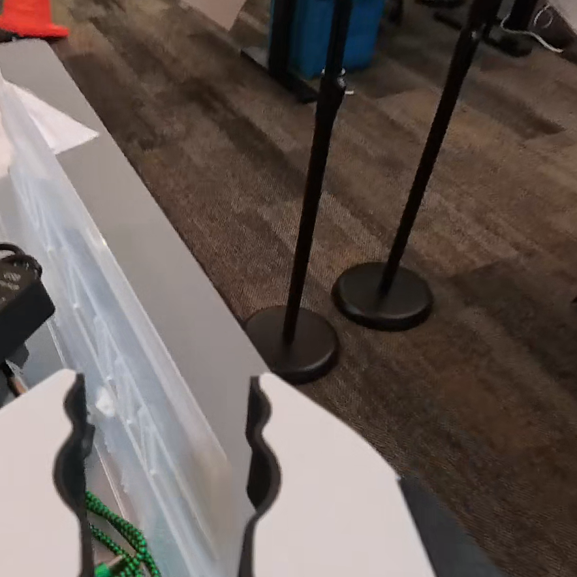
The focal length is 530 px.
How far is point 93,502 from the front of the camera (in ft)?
0.625

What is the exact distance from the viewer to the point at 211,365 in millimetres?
272

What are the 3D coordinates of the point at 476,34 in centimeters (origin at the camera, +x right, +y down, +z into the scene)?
(28.8, -40.2, 111.4)

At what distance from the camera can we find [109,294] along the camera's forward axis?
0.161 m

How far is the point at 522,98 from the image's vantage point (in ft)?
8.265

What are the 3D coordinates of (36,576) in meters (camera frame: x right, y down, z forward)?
(-0.035, 0.040, 0.060)

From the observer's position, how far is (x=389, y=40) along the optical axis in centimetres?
296.9

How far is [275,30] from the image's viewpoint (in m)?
2.423

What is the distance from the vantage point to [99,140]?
1.468ft

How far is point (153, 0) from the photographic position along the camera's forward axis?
327.9 cm

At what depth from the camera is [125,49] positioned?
2726 millimetres

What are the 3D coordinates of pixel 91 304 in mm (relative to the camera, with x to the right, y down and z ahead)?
(-74, 6, 187)
